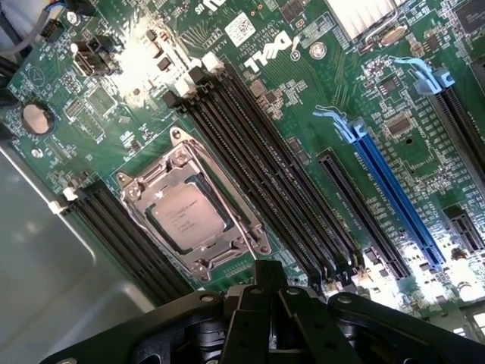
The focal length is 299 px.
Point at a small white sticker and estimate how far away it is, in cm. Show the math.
Position in the image: (238, 29)
Edges: (229, 38), (249, 20)
Span in pixels = √((249 - 229)² + (38 - 20)²) = 27 px
True span ≈ 1.3 cm
Distance = focal length · true span / span in pixels = 299 · 1.3 / 27 = 14.4 cm
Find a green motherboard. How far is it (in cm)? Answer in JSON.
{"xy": [393, 100], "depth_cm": 14.9}
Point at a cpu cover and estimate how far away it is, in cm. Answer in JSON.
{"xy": [147, 190], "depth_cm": 19.7}
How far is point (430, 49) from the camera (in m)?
0.14
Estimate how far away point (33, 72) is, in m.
0.19
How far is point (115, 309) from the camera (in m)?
0.23
